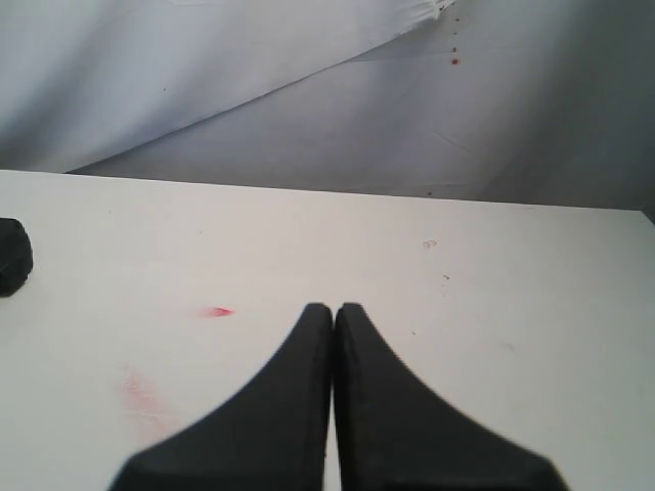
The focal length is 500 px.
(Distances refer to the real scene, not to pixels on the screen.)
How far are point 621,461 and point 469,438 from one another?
35.2 cm

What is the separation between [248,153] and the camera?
3.277 feet

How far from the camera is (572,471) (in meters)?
0.330

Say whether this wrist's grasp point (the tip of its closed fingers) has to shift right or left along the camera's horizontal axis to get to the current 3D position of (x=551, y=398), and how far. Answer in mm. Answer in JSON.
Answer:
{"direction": "right", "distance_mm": 168}

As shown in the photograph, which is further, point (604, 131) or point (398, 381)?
point (604, 131)

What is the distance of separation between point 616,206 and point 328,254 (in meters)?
0.738

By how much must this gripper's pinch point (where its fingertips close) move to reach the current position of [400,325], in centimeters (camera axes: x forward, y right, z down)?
(33.7, 6.6, 5.7)

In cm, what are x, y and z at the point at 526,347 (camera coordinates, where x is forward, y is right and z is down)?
(43.6, 17.2, 10.5)

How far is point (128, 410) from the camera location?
0.365m

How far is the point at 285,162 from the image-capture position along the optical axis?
1.005 metres

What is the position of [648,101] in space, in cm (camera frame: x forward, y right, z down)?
(91.0, 57.5, -22.1)

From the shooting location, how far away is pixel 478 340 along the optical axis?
443 millimetres

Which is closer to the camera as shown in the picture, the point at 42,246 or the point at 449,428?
the point at 449,428

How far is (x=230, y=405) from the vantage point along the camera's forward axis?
0.072 m

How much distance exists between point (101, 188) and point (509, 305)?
0.557m

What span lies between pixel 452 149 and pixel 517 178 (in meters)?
0.145

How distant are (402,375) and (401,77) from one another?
88.4cm

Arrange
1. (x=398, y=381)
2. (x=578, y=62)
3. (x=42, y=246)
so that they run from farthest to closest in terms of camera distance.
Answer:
(x=578, y=62)
(x=42, y=246)
(x=398, y=381)

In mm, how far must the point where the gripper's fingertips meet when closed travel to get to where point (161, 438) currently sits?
276

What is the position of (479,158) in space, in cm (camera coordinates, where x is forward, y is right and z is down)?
(98.0, 29.6, -13.1)

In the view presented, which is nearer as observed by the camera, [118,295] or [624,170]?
[118,295]

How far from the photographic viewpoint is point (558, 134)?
3.112 ft

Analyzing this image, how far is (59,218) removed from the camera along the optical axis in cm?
63.0

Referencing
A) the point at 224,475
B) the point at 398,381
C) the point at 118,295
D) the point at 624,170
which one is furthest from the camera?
the point at 624,170

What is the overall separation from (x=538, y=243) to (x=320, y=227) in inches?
10.28

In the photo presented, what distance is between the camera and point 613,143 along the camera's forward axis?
0.952 metres

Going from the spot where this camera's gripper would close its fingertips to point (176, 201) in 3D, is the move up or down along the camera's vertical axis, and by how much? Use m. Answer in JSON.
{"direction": "up", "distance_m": 0.067}
